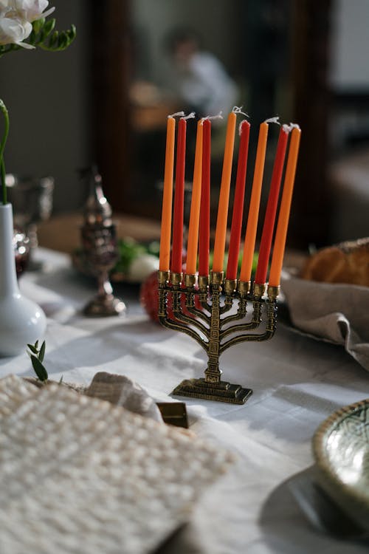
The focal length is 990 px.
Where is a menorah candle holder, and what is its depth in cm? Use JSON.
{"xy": [217, 323], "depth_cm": 79.6}
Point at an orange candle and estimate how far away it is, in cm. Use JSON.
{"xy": [224, 196], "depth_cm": 75.3}
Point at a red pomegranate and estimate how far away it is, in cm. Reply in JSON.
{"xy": [153, 301], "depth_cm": 98.3}
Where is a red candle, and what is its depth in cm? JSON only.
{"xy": [271, 207], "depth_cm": 73.6}
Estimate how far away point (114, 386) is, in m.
0.748
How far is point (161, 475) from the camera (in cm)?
62.9
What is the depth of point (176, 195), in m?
0.771
